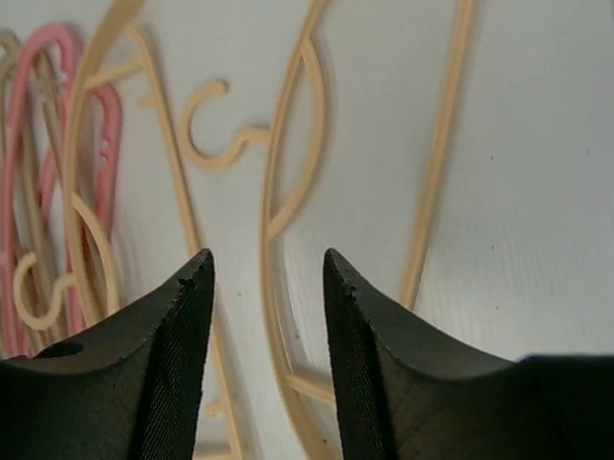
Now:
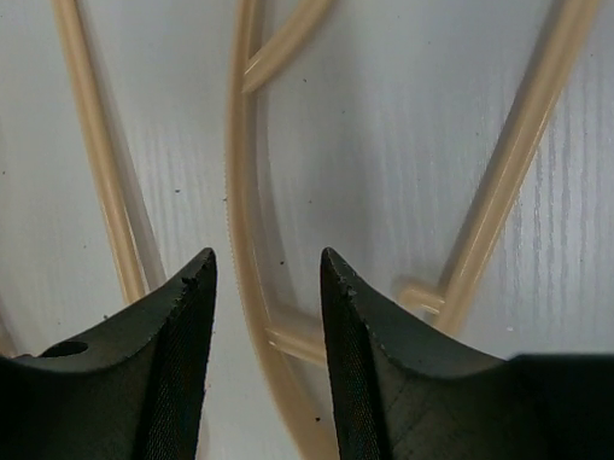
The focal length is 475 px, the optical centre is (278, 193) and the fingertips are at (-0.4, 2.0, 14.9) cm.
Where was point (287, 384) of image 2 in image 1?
[302, 415]
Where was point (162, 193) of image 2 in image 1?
[231, 296]
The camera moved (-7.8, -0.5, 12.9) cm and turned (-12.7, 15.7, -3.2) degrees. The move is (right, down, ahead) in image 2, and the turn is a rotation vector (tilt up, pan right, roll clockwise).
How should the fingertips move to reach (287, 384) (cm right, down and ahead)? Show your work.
In image 1: (302, 415)
Lens distortion: small
With the camera's turn undone = (302, 415) rotated by (12.7, -15.7, 3.2) degrees = (164, 298)
Disparity in x = 164 − 287 = -123 px
Pixels from centre = 164 − 278 = -114 px
Depth = (focal length × move right − pixels from centre × move ahead) / disparity = (475 × (-7.8) − (-114) × 12.9) / (-123) = (-3705 − (-1470.6)) / (-123) = -2234.4 / (-123) = 18.2 cm
Right of the camera = (x − centre x) × depth / focal length = (287 − 278) × 18.2 / 475 = 0.3 cm
Down from the camera = (y − centre y) × depth / focal length = (384 − 193) × 18.2 / 475 = 7.3 cm
From the fingertips = (right, down, depth) − fingertips = (0.3, 7.3, 18.2) − (-0.4, 2.0, 14.9) = (0.7, 5.3, 3.3) cm
Would the fingertips close on that exact spot? no
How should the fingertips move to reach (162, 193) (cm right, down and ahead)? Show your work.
In image 1: (231, 296)
Lens distortion: small
With the camera's turn undone = (231, 296) rotated by (12.7, -15.7, 3.2) degrees = (92, 185)
Disparity in x = 92 − 162 = -70 px
Pixels from centre = 92 − 278 = -186 px
Depth = (focal length × move right − pixels from centre × move ahead) / disparity = (475 × (-7.8) − (-186) × 12.9) / (-70) = (-3705 − (-2399.4)) / (-70) = -1305.6 / (-70) = 18.7 cm
Right of the camera = (x − centre x) × depth / focal length = (162 − 278) × 18.7 / 475 = -4.6 cm
Down from the camera = (y − centre y) × depth / focal length = (193 − 193) × 18.7 / 475 = 0.0 cm
From the fingertips = (right, down, depth) − fingertips = (-4.6, 0.0, 18.7) − (-0.4, 2.0, 14.9) = (-4.2, -2.0, 3.8) cm
Would the fingertips close on that exact spot? no
